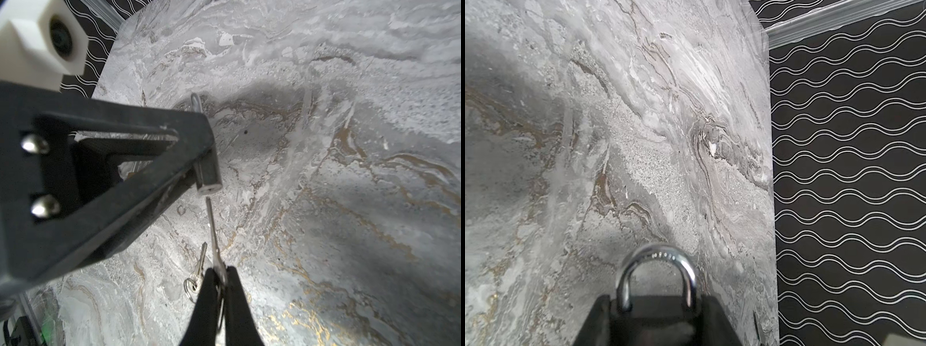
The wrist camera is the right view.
1. Tell me the distance from the camera to the point at (598, 68). Report lengths in centimeters. No need to be exact. Digits only.
19
2. Which one's nearer, the point at (693, 14) or the point at (654, 72)?
point at (654, 72)
3. What's the range from the camera to the point at (838, 321) in centimeters? No need to be exact. Digits only.
57
4. How far back from the lens is the point at (608, 200) in centimeters? No need to be exact. Digits only.
20
5. Let me know the depth of the point at (468, 301). Report lengths in centimeters. No need to be exact. Digits only.
12
6. How far do you reckon the point at (604, 197) is from the point at (598, 68) in centimeters? No need to be exact. Digits only.
9
7. Length of the straight line joining the point at (693, 14) and the point at (838, 321) in centimeters? No need to be exact. Digits only.
58
